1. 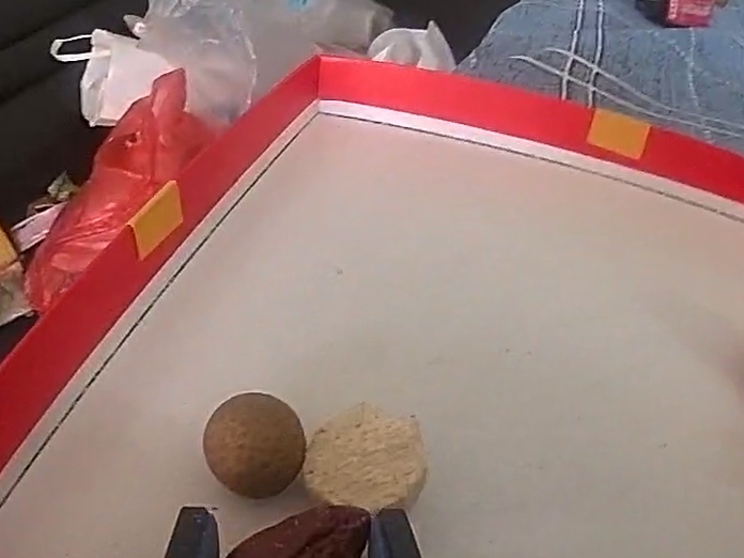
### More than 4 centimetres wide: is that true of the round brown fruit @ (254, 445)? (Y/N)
N.

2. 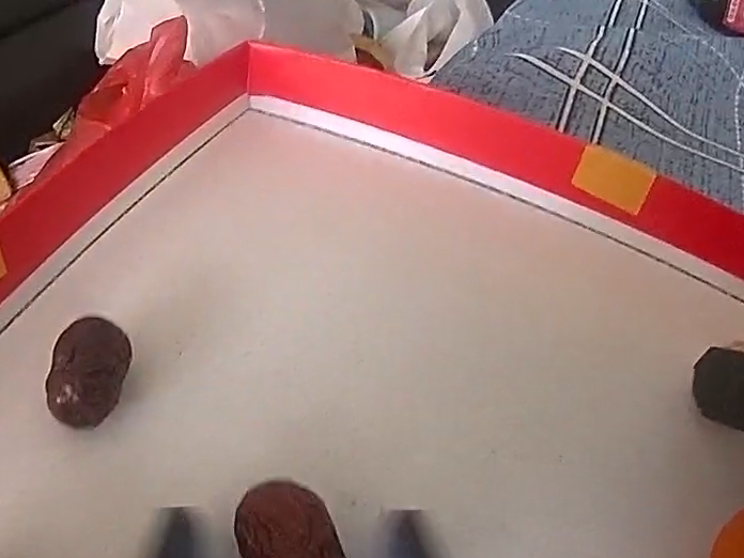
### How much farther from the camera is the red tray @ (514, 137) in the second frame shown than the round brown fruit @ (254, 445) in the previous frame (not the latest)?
5.7 centimetres.

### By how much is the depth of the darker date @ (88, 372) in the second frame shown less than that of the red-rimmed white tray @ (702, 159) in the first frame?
8.8 centimetres.

